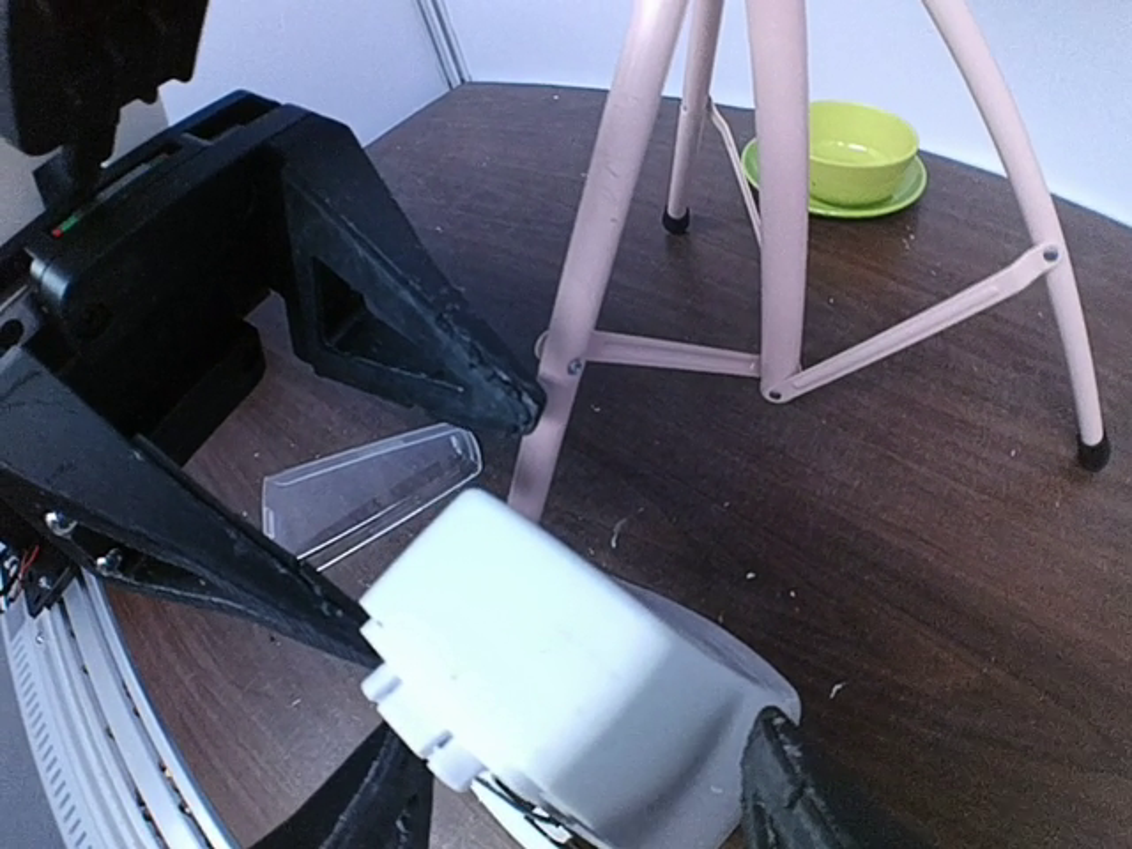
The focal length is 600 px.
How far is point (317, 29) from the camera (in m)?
0.604
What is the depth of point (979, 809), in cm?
17.2
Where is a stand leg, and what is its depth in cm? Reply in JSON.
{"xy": [650, 45], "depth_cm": 12.7}
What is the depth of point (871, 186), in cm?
36.4
